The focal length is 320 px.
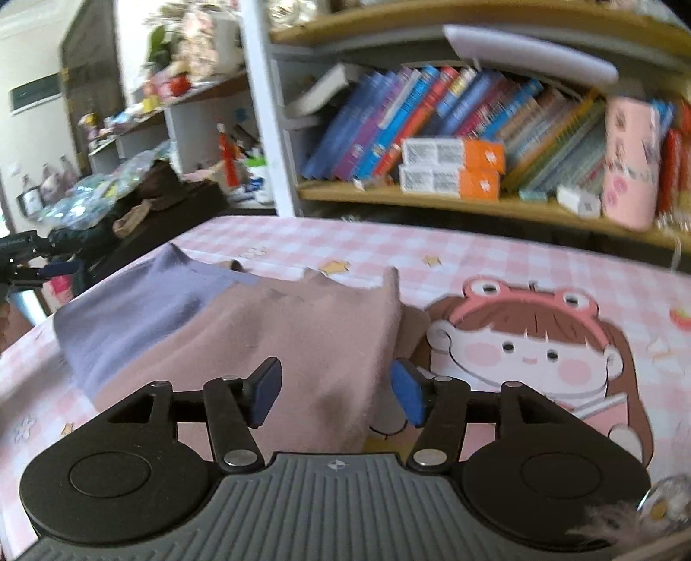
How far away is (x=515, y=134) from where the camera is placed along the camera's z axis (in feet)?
1.227

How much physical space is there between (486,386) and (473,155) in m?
0.320

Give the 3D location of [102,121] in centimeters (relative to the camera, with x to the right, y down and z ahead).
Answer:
(-137.2, -98.3, 135.4)

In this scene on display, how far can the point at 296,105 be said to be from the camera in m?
0.488

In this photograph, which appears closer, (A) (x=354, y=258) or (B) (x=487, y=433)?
(B) (x=487, y=433)

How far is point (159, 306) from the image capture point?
1.017 ft

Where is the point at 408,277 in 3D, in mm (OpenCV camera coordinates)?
(77, -10, 330)

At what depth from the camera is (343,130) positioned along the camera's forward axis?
52.4cm

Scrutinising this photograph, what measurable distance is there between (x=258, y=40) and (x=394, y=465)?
0.577 metres

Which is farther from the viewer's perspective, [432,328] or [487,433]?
[432,328]

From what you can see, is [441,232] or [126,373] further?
[441,232]

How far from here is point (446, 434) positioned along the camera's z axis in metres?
0.064

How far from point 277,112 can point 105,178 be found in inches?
20.48

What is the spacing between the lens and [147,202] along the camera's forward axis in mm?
581

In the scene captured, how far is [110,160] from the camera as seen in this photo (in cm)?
102.4

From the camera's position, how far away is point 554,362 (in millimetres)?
193

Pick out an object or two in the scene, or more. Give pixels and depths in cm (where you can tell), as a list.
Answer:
- purple cloth (130, 314): 30.5 cm
- checked table (475, 255): 35.2 cm
- pink cloth (302, 337)

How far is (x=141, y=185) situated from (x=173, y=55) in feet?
2.407
